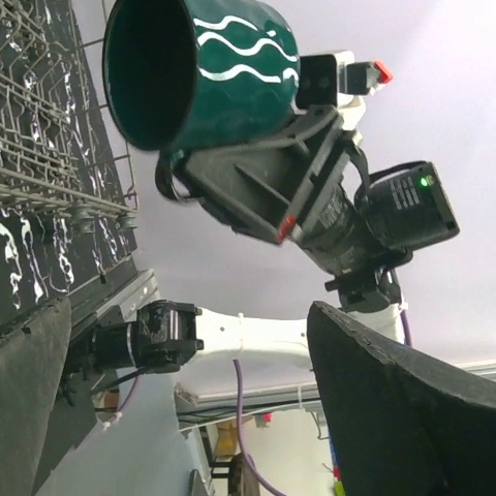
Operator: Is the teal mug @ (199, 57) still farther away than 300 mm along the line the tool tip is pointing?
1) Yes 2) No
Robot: 2
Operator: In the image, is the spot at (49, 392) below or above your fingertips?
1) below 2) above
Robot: 1
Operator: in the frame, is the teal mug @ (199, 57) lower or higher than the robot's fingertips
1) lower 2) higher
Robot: 2
